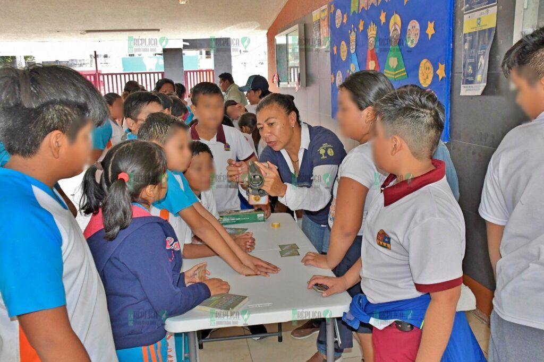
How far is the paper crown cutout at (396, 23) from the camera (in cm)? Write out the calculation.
Opposite edges: (398, 14), (398, 31)
Actual span ≈ 13.9 cm
Span in the image = 31 - 14 = 17 px
Focal length ≈ 430 px
Distance = focal length * actual span / span in the image = 430 * 13.9 / 17 = 351.6 cm
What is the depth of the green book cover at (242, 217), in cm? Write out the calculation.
Opposite edges: (219, 219), (265, 214)
Actual span ≈ 26.2 cm
Span in the image = sqrt((265 - 219)^2 + (219 - 214)^2) = 46 px
Distance = focal length * actual span / span in the image = 430 * 26.2 / 46 = 244.9 cm
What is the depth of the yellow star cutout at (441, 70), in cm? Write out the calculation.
Opposite edges: (439, 62), (440, 80)
Actual span ≈ 11.8 cm
Span in the image = sqrt((440 - 439)^2 + (80 - 62)^2) = 18 px
Distance = focal length * actual span / span in the image = 430 * 11.8 / 18 = 281.9 cm
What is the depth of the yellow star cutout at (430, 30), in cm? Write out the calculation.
Opposite edges: (430, 21), (430, 39)
Actual span ≈ 12.3 cm
Span in the image = 39 - 21 = 18 px
Distance = focal length * actual span / span in the image = 430 * 12.3 / 18 = 293.8 cm
